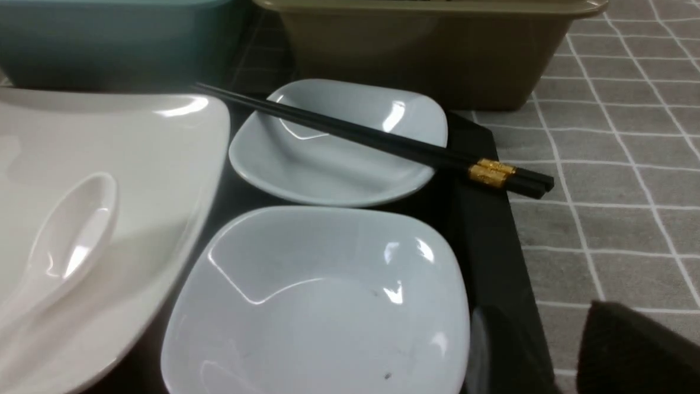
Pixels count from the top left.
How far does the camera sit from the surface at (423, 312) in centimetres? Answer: 24.5
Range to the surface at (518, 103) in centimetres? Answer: 40.4
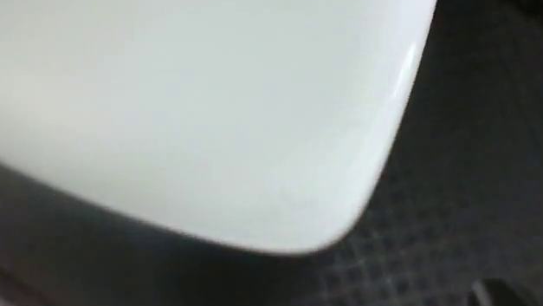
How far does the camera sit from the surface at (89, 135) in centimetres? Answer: 34.6
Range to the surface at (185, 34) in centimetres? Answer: 38.1
